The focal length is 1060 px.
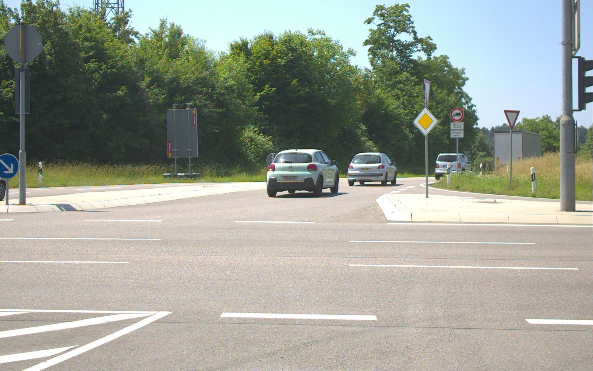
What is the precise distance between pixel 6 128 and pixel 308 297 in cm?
4847

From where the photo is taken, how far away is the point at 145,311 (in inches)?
416

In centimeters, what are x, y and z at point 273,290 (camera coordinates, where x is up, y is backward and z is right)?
(-122, -1200, -24)

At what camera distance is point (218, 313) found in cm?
1046

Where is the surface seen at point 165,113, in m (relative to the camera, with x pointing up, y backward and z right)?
(4.13, -64.00, -7.83)

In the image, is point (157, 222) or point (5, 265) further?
point (157, 222)

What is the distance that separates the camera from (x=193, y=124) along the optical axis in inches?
2366

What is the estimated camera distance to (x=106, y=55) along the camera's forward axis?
6365cm

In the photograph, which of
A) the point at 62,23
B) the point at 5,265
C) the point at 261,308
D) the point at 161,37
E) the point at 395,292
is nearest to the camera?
the point at 261,308

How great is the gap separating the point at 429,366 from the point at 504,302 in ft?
11.6

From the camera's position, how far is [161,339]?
899cm

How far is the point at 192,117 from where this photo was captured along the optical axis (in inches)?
2367

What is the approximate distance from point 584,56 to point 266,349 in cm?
1724

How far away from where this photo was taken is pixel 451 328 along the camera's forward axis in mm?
9781

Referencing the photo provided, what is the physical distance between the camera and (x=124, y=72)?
2481 inches

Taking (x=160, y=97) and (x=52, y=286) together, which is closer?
(x=52, y=286)

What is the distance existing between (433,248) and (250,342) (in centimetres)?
836

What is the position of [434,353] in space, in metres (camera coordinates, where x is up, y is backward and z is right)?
(-1.37, -8.54, 1.13)

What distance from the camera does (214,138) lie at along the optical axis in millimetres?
72373

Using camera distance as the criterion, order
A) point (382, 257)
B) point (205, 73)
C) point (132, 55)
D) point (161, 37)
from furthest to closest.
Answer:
point (161, 37) → point (205, 73) → point (132, 55) → point (382, 257)

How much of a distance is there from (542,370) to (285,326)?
270cm

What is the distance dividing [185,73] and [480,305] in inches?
2261

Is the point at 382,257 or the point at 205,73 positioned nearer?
the point at 382,257
